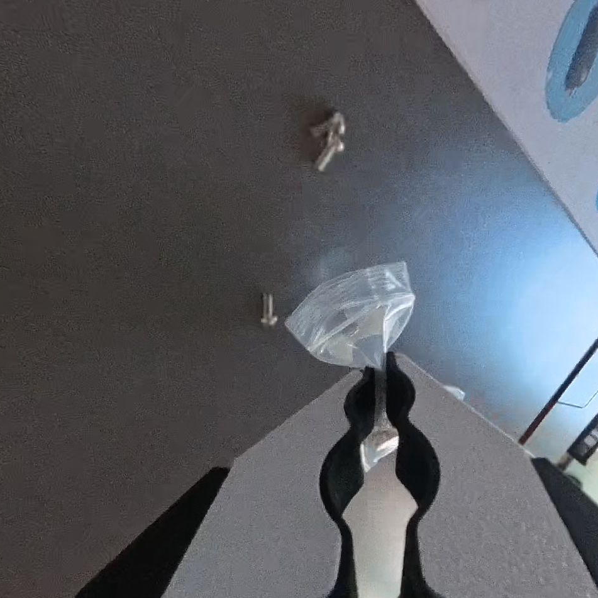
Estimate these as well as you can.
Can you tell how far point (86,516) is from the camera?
0.139 m
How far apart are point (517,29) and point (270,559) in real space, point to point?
0.146 m
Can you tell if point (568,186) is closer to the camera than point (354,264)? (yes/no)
no
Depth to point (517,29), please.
0.145 m
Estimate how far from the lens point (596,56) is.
0.171 m
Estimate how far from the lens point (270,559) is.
0.072 m
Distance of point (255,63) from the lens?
0.111 m
